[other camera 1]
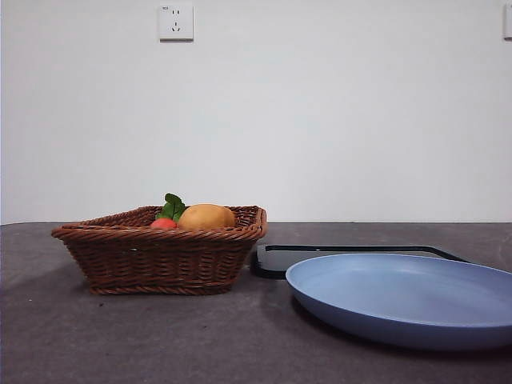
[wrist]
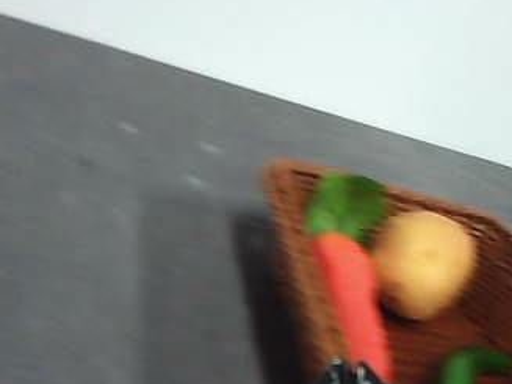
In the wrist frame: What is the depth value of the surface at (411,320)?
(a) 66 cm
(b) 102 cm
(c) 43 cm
c
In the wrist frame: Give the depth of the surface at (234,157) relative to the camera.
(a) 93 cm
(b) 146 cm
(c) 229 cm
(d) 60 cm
d
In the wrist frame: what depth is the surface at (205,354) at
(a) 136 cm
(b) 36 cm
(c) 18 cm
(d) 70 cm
b
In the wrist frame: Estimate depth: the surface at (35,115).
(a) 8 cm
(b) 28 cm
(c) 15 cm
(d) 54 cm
d
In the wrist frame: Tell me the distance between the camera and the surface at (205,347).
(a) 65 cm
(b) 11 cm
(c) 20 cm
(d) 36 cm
d
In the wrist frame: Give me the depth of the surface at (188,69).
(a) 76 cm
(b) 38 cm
a
